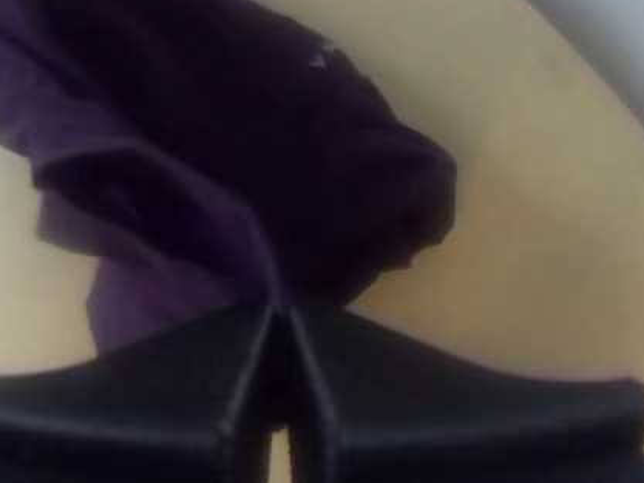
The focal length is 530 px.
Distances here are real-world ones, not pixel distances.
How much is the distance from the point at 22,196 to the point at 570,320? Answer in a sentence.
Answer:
The distance from the point at 22,196 to the point at 570,320 is 41.9 cm.
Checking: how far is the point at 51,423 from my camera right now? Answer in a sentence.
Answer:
The range from the camera to the point at 51,423 is 3.8 cm.
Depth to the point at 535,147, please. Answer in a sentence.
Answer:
In camera coordinates, the point at 535,147 has a depth of 41.4 cm.
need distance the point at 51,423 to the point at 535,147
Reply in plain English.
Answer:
Straight-line distance, the point at 51,423 to the point at 535,147: 43.6 cm.
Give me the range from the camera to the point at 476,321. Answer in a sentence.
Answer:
From the look of it, the point at 476,321 is 37.5 cm from the camera.
